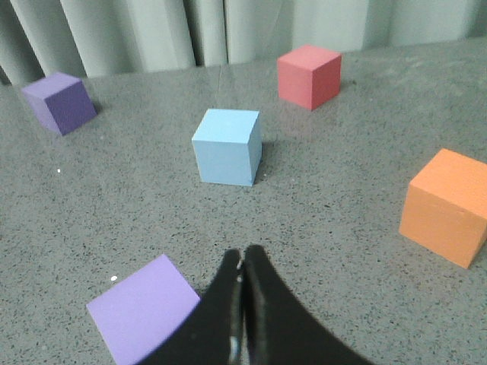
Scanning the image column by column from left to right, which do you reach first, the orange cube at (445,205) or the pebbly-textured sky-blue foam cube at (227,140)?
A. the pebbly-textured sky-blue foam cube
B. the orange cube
A
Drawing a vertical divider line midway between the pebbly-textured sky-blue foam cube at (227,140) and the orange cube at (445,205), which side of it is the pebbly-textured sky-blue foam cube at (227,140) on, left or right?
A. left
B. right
A
